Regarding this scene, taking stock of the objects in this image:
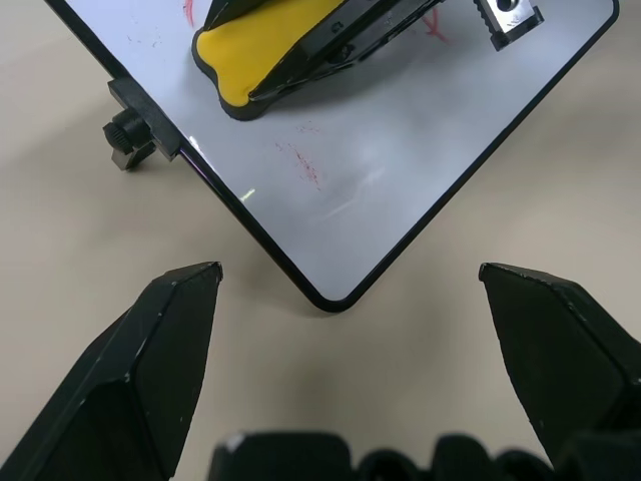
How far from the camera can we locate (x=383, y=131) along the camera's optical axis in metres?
0.18

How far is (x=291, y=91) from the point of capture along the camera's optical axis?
0.16 meters

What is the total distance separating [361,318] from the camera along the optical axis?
17.5 cm

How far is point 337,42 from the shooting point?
0.427ft

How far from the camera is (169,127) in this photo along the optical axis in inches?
5.79

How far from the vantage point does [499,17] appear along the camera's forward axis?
121 mm

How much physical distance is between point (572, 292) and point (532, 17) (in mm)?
95

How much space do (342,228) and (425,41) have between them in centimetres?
10.8

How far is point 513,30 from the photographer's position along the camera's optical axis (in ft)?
0.40

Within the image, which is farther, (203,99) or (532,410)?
(203,99)

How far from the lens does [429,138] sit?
7.62 inches

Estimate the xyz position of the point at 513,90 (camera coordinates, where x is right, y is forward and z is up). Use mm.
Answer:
(107, 217, 85)

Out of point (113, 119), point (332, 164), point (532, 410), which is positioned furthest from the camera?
point (332, 164)

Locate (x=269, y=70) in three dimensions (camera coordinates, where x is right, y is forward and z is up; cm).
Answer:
(-1.9, 14.8, 6.5)

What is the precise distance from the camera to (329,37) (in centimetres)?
12.8

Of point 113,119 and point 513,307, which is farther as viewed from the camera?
point 113,119

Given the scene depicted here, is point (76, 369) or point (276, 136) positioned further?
point (276, 136)

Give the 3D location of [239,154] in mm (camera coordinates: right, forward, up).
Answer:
(-32, 158, 35)

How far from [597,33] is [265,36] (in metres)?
0.23

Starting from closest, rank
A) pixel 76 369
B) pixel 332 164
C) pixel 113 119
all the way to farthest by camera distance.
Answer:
1. pixel 76 369
2. pixel 113 119
3. pixel 332 164

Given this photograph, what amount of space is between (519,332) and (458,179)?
0.406 ft

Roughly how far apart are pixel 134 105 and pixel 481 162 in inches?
6.40
